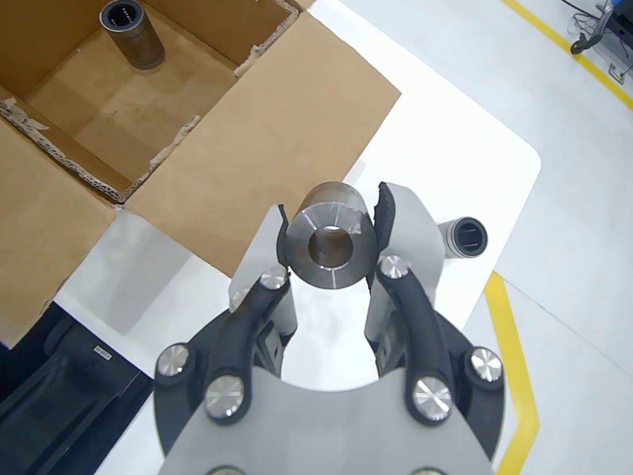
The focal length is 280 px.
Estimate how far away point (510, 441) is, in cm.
93.3
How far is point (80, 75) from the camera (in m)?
0.353
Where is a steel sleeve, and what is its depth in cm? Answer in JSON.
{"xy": [330, 251], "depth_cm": 10.7}
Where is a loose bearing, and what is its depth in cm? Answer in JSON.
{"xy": [463, 236], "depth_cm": 36.5}
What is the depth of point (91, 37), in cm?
36.7
